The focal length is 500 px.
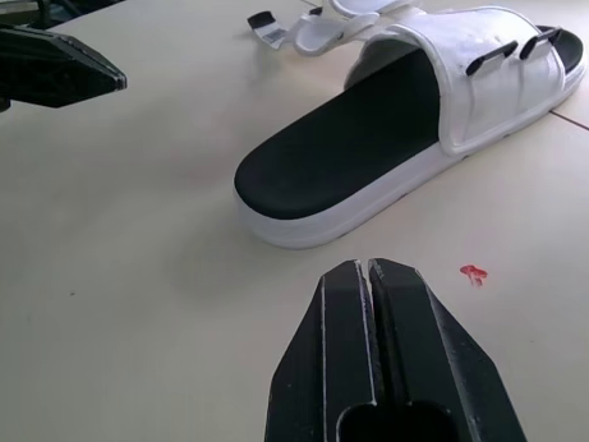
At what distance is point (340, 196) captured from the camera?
0.260 meters

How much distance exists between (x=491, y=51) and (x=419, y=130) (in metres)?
0.058

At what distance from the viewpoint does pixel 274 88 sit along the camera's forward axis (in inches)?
15.37

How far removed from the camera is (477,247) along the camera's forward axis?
0.794ft

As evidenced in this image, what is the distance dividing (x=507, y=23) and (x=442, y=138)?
0.092m

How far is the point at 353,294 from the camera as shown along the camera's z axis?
79 millimetres

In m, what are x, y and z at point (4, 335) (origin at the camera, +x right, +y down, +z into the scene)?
(-0.154, 0.061, 0.272)

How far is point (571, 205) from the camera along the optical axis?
24.9 centimetres

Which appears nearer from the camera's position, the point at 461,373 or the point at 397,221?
the point at 461,373

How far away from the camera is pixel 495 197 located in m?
0.262

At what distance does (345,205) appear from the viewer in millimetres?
259

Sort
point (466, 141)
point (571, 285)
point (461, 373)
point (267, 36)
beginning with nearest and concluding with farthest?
point (461, 373) < point (571, 285) < point (466, 141) < point (267, 36)

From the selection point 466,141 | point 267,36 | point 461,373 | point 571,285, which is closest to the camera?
point 461,373

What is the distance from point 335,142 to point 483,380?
239 millimetres

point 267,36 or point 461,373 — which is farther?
point 267,36

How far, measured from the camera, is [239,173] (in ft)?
0.950

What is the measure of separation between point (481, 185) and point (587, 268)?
7.3cm

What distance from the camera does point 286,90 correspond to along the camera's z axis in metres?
0.384

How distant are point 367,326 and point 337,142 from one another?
0.229 metres

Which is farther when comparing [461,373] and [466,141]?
[466,141]

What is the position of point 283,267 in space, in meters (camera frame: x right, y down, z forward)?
(-0.006, 0.025, 0.264)

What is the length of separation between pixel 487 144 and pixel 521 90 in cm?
3.9

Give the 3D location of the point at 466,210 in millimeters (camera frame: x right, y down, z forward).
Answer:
(92, -6, 260)
